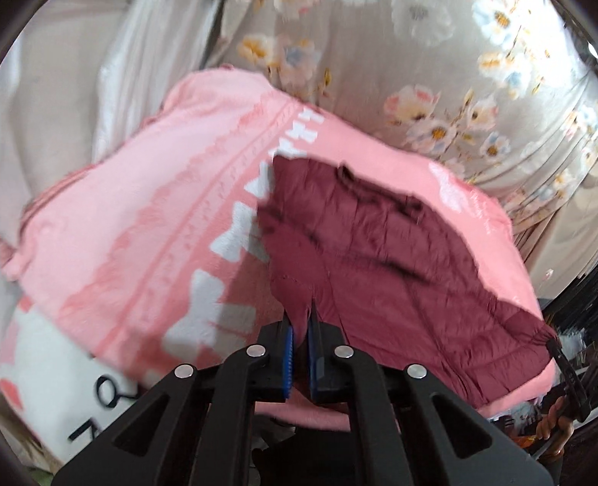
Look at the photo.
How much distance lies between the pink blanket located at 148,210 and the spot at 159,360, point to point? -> ~8.4 inches
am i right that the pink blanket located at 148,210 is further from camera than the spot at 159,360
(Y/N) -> Y
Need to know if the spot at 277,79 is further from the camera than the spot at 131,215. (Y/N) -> Y
